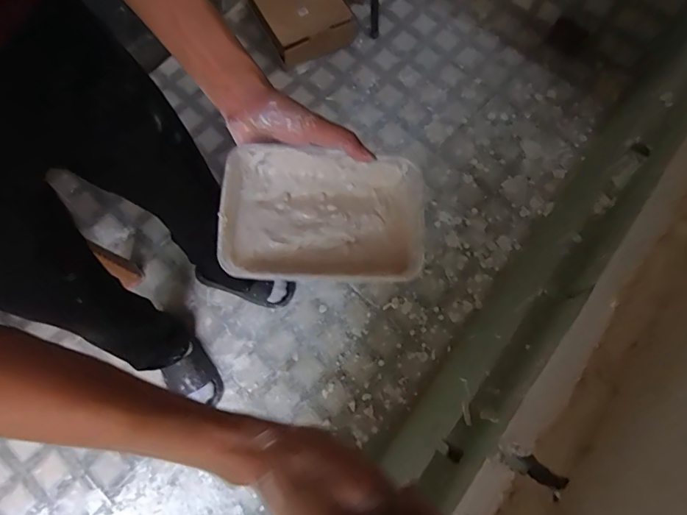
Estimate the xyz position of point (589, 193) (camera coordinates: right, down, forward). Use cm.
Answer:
(75.6, -19.6, 138.9)

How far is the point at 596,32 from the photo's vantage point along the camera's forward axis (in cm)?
145.3

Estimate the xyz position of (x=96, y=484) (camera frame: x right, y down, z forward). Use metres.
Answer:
(-0.616, 0.566, 1.128)

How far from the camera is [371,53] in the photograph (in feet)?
4.921

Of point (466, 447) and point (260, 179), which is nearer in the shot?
point (260, 179)

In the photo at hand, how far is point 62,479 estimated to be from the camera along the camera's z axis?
3.685ft

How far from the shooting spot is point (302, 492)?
9.79 inches

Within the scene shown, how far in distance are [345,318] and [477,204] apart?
1.735 ft

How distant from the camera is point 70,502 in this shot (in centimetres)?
111.1

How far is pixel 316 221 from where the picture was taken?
0.401m

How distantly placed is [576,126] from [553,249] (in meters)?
0.436

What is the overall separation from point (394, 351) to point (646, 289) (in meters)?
0.848

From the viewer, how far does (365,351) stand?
1.242 metres

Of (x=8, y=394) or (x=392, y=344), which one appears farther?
(x=392, y=344)

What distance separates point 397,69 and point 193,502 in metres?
1.391

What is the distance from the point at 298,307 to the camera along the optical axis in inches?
49.97

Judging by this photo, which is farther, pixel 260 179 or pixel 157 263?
pixel 157 263

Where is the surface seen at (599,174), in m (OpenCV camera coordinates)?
(0.798, -0.258, 1.406)

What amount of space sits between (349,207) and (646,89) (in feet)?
4.753

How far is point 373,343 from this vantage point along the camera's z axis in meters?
1.247

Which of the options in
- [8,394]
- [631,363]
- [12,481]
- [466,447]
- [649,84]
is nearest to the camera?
[8,394]

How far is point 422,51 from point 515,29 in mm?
365

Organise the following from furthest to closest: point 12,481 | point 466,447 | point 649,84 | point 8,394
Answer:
point 649,84
point 12,481
point 466,447
point 8,394
